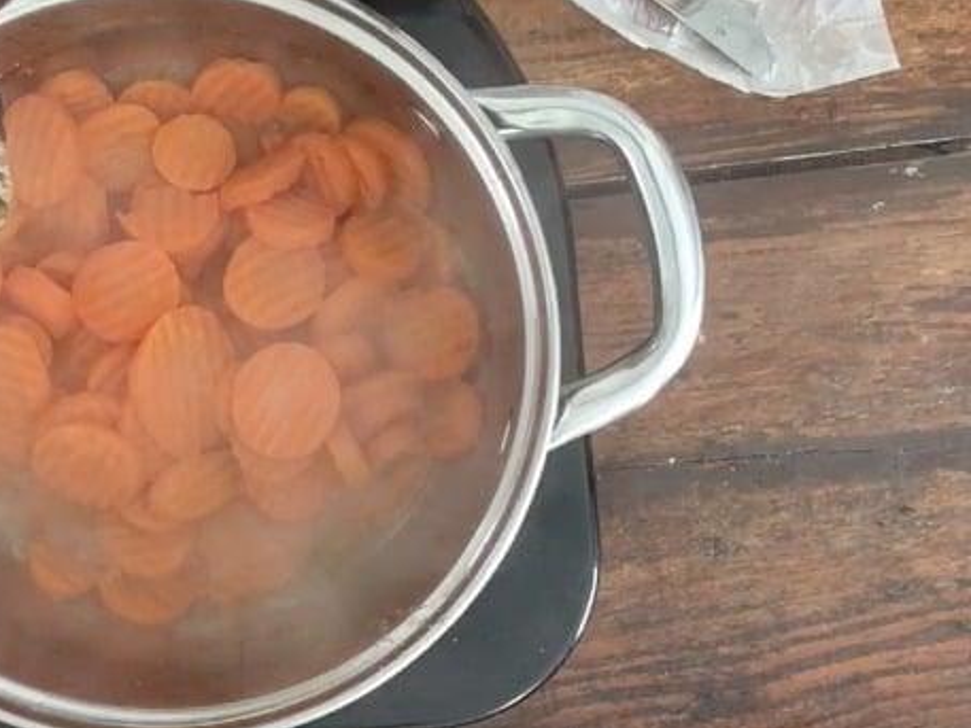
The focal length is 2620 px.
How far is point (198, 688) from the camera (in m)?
0.676
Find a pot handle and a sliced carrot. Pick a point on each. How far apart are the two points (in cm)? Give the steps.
Pot handle: at (663, 243), depth ≈ 63.0 cm
Sliced carrot: at (181, 380), depth ≈ 67.6 cm
Gap in the image plane ≈ 12.2 cm
Depth gap = 67.6 - 63.0 = 4.6 cm
Straight-line distance = √(gap in the image plane² + depth gap²) = √(12.2² + 4.6²) = 13.0 cm
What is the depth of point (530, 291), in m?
0.657
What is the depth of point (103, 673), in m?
0.677
